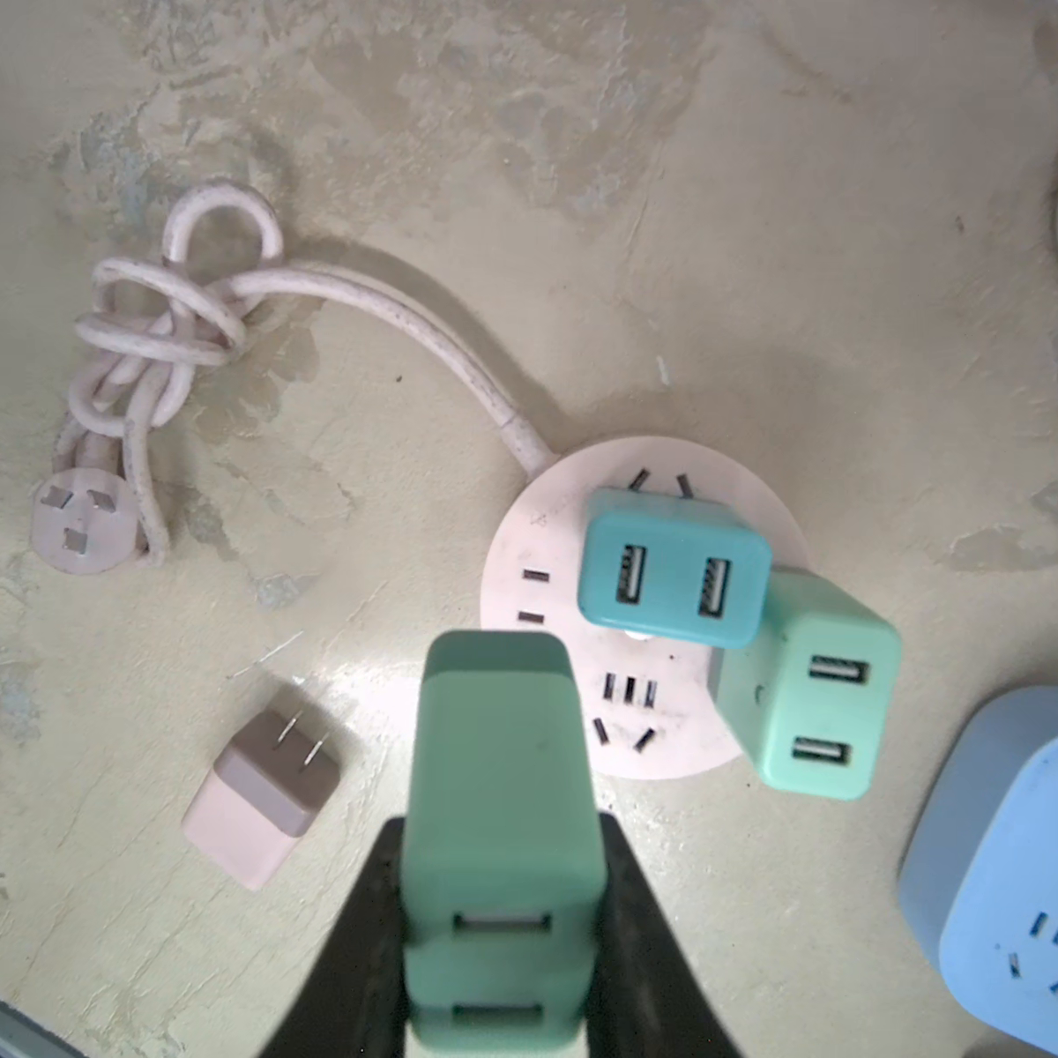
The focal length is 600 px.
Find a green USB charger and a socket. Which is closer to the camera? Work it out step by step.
Green USB charger: at (502, 857), depth ≈ 7.2 cm
Socket: at (656, 725), depth ≈ 18.3 cm
Depths: 7.2 < 18.3
Answer: green USB charger
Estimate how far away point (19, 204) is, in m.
0.225
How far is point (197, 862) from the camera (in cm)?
25.5
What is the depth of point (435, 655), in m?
0.103
